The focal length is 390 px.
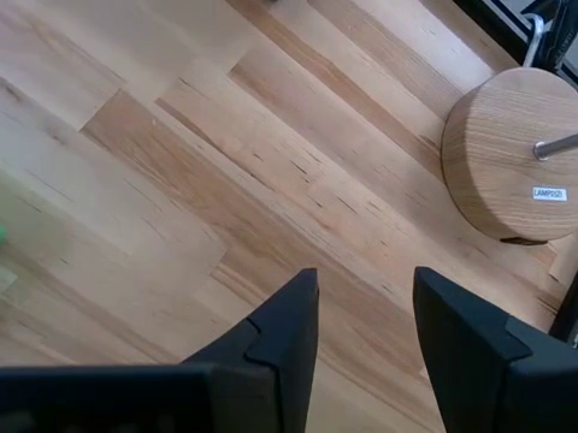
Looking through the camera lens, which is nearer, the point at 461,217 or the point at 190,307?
the point at 190,307

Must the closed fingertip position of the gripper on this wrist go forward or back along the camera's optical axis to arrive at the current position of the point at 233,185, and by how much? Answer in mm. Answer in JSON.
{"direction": "forward", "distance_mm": 168}

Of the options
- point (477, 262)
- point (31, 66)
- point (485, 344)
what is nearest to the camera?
point (485, 344)

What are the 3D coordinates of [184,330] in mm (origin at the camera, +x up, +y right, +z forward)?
(-73, -66, 260)

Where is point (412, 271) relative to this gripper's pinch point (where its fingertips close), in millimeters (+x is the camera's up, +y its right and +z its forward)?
(-23, 72, 185)

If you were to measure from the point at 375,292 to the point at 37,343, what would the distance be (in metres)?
0.215

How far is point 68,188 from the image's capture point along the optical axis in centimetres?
25.6

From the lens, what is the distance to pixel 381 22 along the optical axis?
0.311 metres

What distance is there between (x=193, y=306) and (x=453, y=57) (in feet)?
0.936

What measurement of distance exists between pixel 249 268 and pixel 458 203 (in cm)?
16.9

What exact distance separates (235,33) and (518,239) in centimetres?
26.3

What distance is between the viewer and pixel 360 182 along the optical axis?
0.958 ft

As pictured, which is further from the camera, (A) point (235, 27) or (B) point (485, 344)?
(A) point (235, 27)

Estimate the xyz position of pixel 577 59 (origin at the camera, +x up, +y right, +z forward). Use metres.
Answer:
(0.148, 0.270, 0.337)

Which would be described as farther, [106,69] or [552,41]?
[552,41]

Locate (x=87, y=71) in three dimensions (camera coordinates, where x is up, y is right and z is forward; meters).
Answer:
(0.093, -0.129, 0.266)

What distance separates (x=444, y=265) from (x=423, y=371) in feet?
0.271

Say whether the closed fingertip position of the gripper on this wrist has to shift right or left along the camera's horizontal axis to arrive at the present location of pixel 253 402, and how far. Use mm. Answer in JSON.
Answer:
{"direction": "left", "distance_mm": 27}

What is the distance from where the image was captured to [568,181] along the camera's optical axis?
0.943 ft

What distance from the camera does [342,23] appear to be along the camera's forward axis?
0.304m

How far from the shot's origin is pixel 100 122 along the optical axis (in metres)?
0.264

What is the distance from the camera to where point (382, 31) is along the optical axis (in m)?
0.310

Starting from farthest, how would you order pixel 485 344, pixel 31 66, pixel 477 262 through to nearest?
pixel 477 262 > pixel 31 66 > pixel 485 344

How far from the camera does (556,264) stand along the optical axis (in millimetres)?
317

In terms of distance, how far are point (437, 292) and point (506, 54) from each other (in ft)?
1.099

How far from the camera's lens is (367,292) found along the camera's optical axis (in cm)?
28.4

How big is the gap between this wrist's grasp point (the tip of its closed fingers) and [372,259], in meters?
0.185
